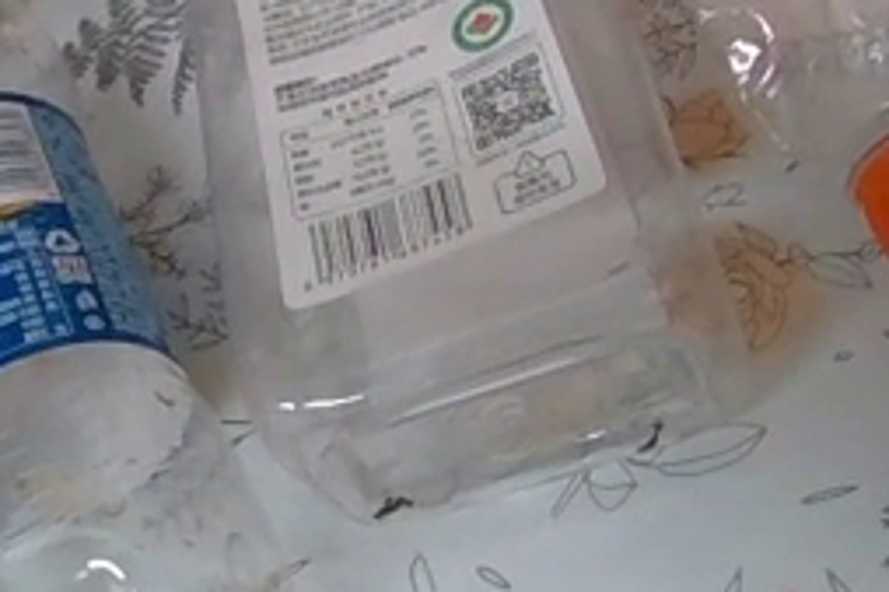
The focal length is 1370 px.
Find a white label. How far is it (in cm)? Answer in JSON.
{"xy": [425, 131], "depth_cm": 25.3}
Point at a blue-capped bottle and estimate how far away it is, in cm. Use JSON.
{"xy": [89, 527], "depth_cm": 23.0}
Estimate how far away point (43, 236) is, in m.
0.278
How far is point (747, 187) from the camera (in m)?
0.275
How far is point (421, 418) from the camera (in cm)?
22.7
